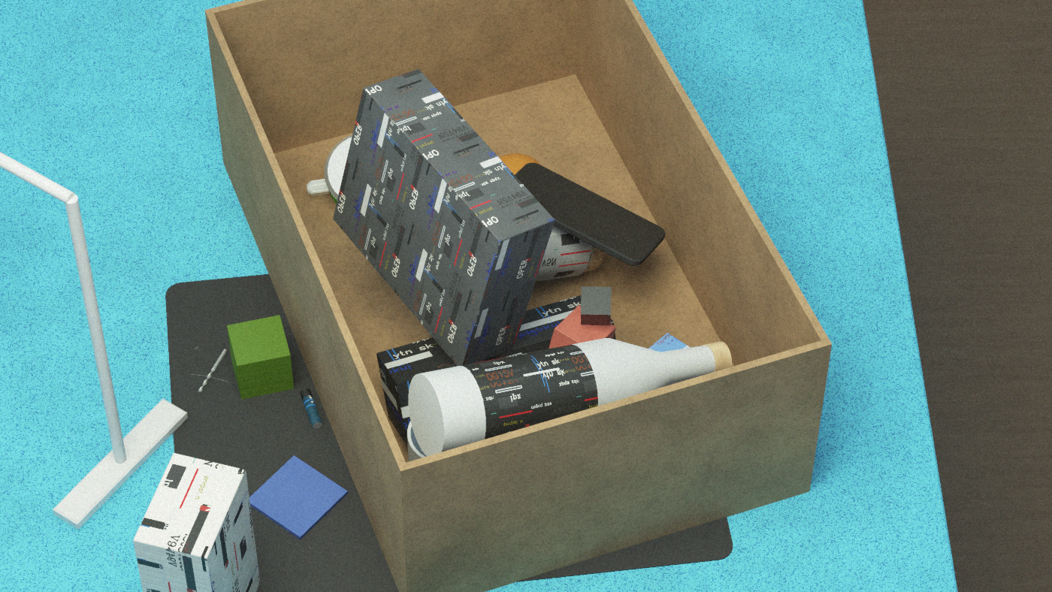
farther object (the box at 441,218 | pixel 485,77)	Pixel 485,77.
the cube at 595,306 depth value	238 centimeters.
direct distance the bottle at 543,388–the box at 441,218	19 centimeters.
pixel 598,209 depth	255 centimeters.
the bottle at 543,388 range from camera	226 centimeters.
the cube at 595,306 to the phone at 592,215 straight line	18 centimeters.
